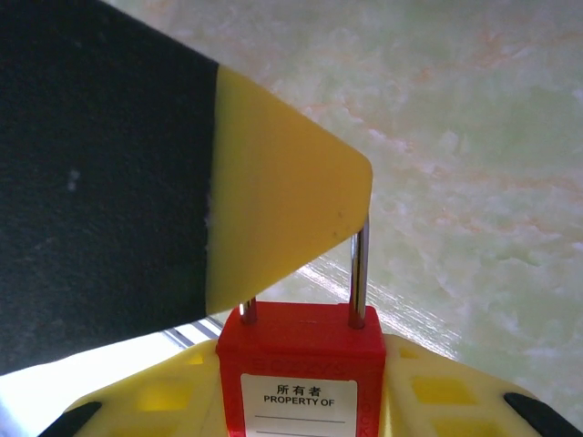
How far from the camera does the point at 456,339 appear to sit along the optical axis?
0.30m

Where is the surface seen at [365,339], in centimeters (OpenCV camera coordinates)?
(1.6, 2.7, 8.0)

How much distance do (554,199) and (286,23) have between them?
0.27 metres

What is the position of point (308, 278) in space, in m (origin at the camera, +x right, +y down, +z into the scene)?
(0.014, 0.058, 0.352)

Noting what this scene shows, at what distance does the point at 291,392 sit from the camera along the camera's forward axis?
0.08 metres

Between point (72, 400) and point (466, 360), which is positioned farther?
point (72, 400)

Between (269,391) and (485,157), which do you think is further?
(485,157)

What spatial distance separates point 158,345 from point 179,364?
424 mm

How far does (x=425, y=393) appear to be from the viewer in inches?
2.79

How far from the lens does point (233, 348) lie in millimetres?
78

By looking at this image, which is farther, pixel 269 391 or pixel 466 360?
pixel 466 360

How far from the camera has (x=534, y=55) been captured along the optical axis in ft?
0.84

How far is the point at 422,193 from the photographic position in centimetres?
29.9

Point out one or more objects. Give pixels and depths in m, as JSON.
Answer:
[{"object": "red padlock", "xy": [301, 369], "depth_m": 0.078}]

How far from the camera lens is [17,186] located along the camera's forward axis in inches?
1.72

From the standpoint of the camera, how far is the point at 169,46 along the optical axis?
44 millimetres

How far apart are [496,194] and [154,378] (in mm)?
283

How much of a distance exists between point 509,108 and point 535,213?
0.269 feet
